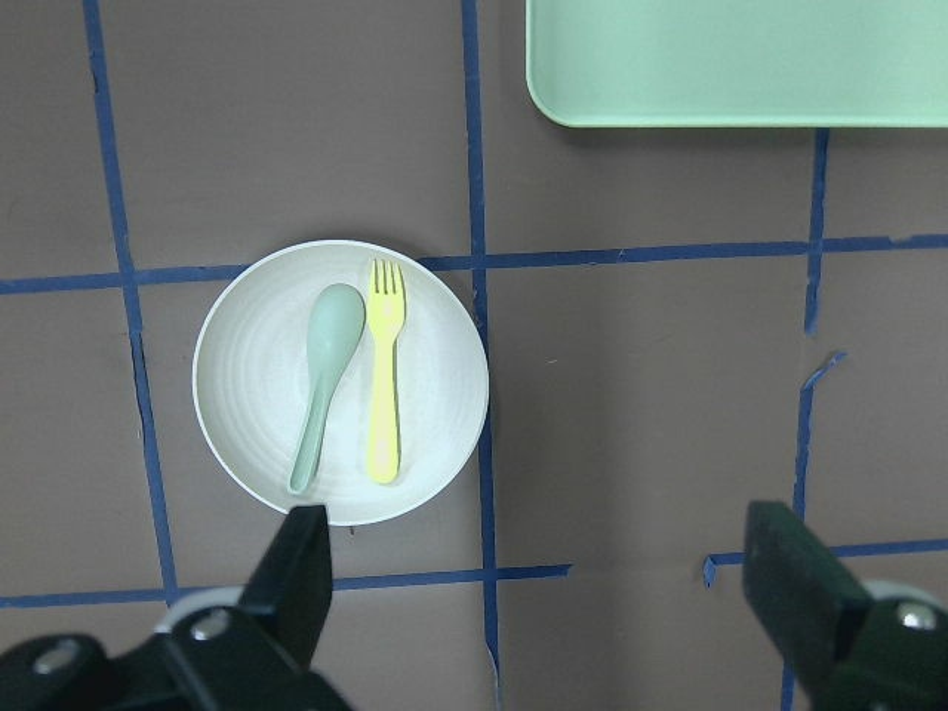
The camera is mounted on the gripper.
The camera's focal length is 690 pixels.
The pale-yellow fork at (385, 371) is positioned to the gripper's left.
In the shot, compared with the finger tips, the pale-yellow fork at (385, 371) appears higher.
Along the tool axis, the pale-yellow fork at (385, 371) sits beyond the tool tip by 31.8 cm.
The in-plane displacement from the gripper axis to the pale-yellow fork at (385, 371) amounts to 8.8 cm to the left and 4.0 cm down.
